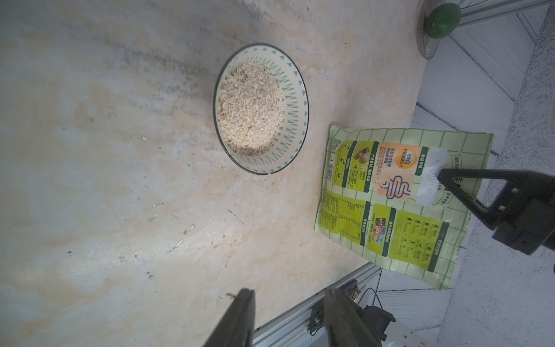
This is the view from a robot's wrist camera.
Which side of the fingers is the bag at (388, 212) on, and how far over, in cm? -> 15.6 cm to the right
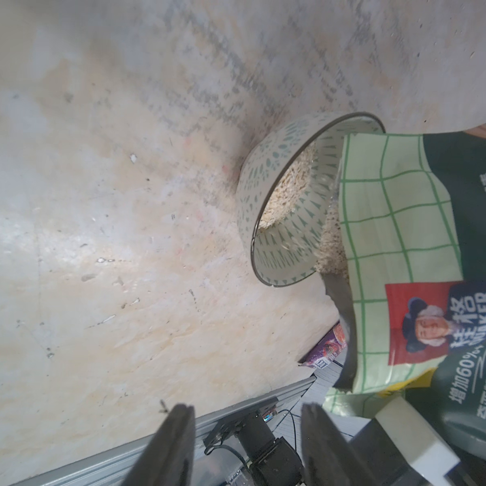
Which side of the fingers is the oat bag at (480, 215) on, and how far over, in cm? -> 10.9 cm to the right
